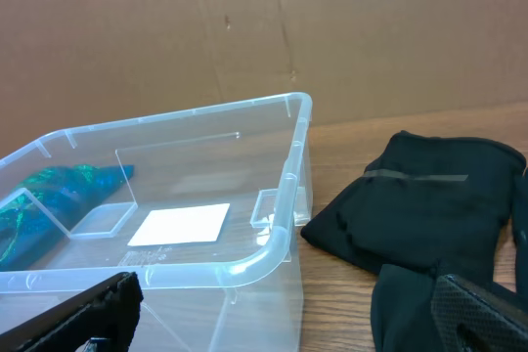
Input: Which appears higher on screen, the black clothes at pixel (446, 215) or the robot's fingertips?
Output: the black clothes at pixel (446, 215)
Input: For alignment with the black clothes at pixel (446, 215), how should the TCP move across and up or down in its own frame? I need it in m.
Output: right 0.144 metres, down 0.081 metres
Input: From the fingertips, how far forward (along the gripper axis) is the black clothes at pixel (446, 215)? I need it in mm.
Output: ~175 millimetres
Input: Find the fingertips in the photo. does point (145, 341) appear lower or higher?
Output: lower
